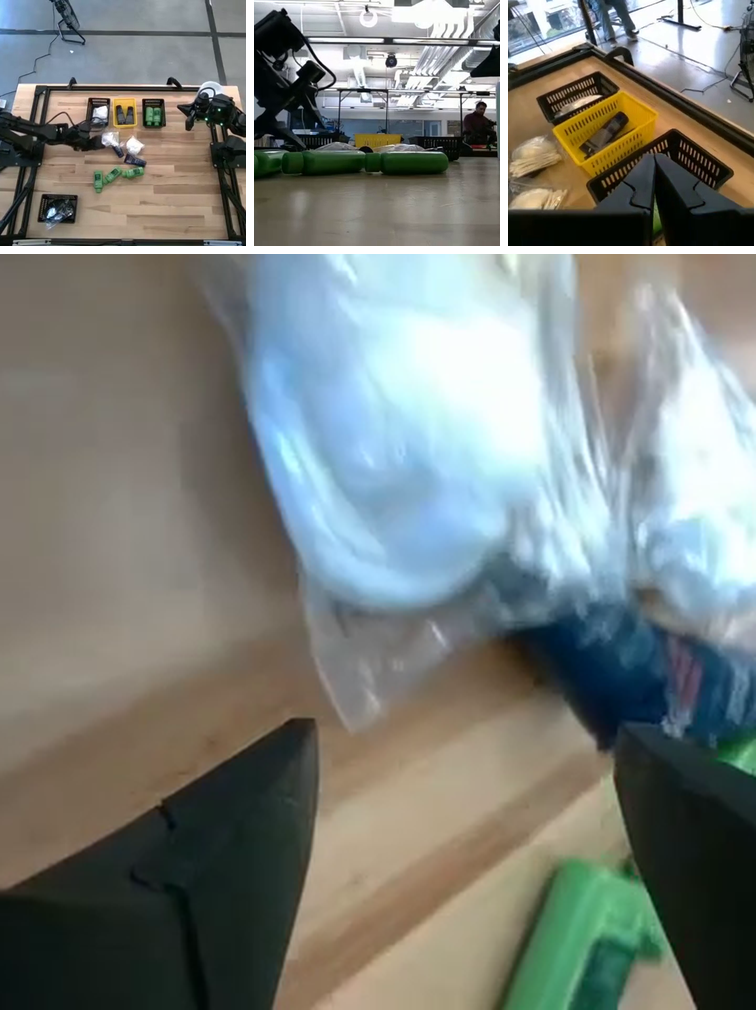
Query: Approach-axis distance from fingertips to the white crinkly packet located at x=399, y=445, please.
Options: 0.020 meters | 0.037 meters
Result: 0.020 meters
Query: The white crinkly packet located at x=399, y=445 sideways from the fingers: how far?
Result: left: 0.011 meters
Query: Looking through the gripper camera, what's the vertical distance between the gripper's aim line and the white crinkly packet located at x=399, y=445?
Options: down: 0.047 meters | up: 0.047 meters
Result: up: 0.047 meters
